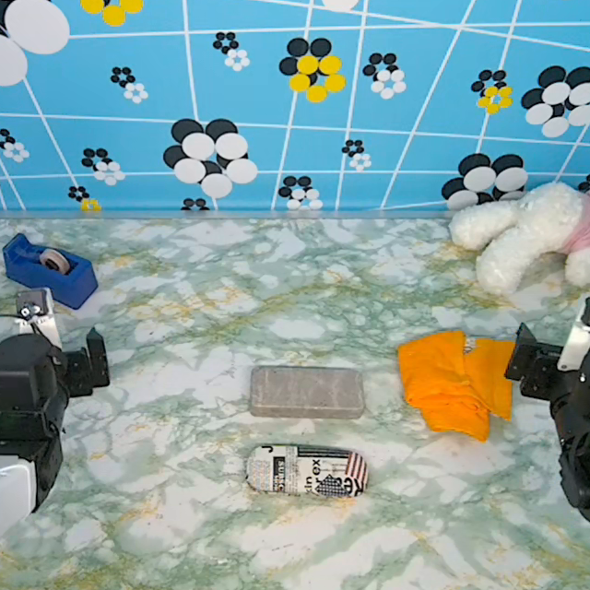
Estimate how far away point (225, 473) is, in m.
0.92
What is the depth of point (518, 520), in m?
0.88
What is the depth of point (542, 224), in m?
1.09
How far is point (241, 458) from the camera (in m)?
0.94
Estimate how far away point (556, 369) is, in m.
0.79
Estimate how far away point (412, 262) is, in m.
1.16
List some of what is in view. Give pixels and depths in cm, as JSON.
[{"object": "newspaper print eyeglass case", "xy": [283, 469], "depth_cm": 88.5}, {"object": "blue tape dispenser", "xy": [55, 273], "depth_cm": 107.0}, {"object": "grey rectangular case", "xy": [312, 393], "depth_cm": 96.6}, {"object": "white plush dog toy", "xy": [579, 228], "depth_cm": 108.3}]
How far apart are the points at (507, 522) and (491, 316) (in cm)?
33.1
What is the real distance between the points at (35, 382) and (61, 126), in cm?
57.7
